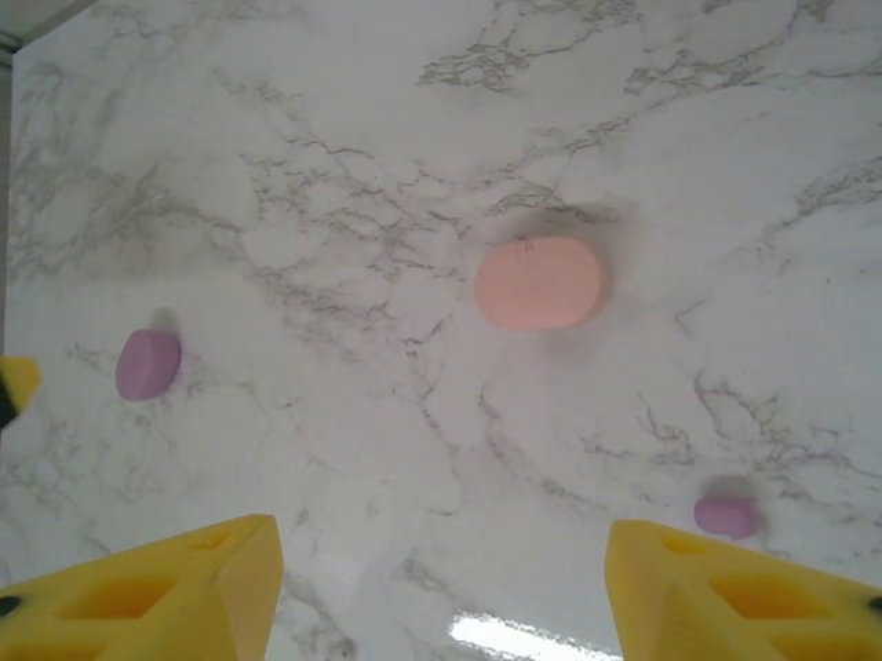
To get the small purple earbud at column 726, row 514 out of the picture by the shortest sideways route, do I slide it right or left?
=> Right
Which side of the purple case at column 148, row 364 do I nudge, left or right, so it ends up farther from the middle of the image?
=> Right
